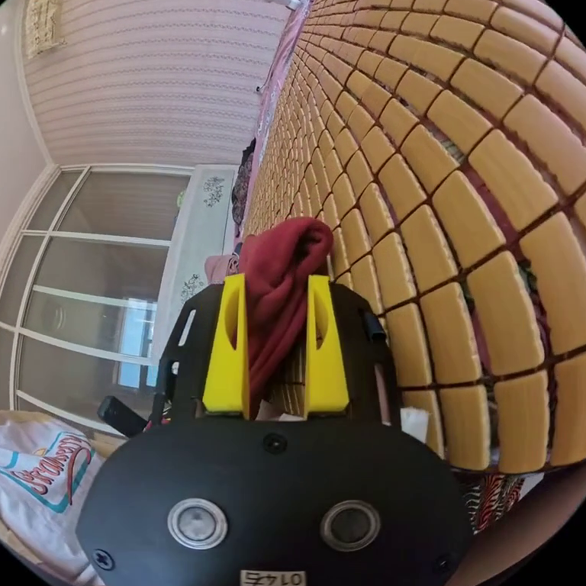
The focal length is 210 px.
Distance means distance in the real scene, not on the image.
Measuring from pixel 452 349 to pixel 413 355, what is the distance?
0.83 inches

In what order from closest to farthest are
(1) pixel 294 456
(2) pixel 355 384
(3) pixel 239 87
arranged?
(1) pixel 294 456
(2) pixel 355 384
(3) pixel 239 87

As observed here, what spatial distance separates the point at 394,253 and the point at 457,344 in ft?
0.18

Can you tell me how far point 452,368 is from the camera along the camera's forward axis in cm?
7.0

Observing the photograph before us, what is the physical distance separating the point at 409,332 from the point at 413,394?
0.03 meters

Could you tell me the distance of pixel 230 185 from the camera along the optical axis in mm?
1685

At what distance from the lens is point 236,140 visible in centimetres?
155.4

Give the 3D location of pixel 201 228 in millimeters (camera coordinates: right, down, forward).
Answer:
(-704, -493, 1521)

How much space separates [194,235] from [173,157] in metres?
0.96

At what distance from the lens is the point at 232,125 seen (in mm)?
1413

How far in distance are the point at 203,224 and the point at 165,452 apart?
1.73 m

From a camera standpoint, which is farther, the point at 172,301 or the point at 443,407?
the point at 172,301

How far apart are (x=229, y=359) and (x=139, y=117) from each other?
228.8 centimetres

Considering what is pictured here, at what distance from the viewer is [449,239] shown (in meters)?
0.07

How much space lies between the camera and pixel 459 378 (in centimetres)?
6.6

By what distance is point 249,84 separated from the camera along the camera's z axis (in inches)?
43.41

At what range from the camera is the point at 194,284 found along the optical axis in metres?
1.39

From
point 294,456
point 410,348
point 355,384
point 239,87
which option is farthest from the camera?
point 239,87

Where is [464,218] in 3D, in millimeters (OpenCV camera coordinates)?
(69, -28, 67)

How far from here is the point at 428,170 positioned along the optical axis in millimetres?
81

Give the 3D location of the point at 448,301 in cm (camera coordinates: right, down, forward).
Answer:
(6.3, 0.4, 7.6)

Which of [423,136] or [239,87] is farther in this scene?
[239,87]

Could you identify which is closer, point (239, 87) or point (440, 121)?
point (440, 121)
